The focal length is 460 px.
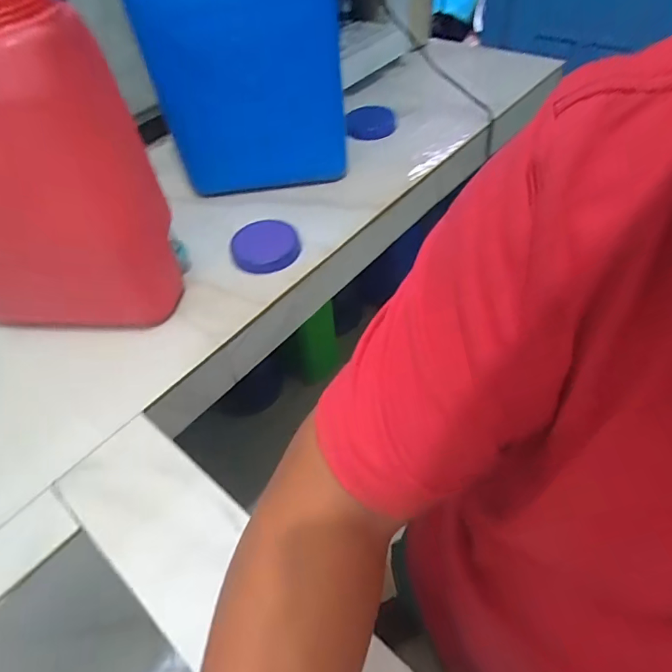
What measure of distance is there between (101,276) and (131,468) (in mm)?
290

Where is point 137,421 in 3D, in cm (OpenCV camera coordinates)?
(-26.1, 11.3, 60.9)

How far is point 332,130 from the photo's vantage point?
1.352 m

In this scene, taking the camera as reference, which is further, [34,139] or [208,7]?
[208,7]

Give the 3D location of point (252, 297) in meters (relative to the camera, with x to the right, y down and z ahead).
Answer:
(-0.130, -0.061, 0.719)

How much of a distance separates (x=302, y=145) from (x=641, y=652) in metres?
1.354

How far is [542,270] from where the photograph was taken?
186mm

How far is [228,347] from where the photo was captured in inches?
27.23

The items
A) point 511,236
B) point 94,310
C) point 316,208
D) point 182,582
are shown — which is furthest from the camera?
point 316,208

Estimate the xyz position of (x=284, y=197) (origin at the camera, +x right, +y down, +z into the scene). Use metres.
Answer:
(-0.099, -0.267, 0.887)

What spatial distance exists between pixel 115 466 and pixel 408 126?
2.878ft

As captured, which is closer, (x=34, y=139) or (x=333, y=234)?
(x=34, y=139)

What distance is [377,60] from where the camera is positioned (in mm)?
1152

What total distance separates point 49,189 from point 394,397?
538mm

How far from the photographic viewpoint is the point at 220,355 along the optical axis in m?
0.683

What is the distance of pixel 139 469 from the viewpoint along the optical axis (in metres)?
0.565

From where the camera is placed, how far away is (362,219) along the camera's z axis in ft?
2.811

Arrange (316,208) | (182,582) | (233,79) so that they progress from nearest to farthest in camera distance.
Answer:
(182,582)
(316,208)
(233,79)

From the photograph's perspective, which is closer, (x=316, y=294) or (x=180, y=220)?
(x=316, y=294)

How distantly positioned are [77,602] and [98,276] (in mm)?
426

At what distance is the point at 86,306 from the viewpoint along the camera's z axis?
27.44 inches

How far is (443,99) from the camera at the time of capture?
3.532 ft

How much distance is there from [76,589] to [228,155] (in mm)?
1050
